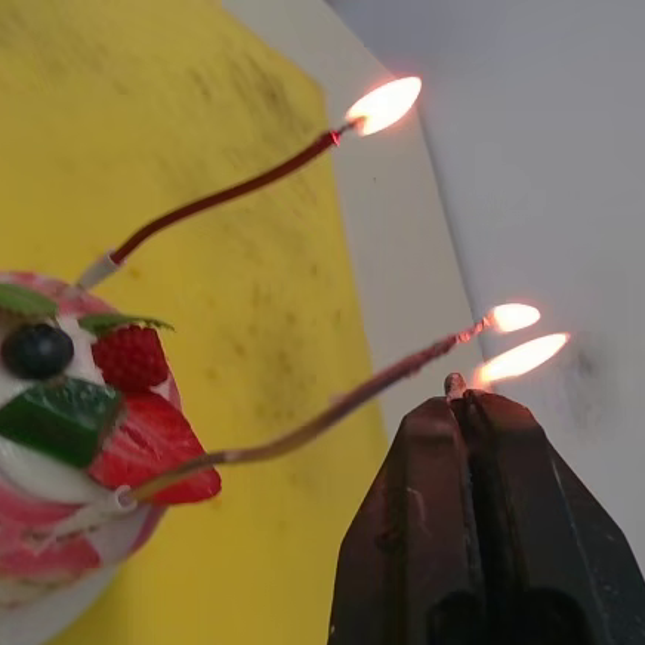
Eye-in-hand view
> the strawberry at (126, 354) how wide
0.6 inches.
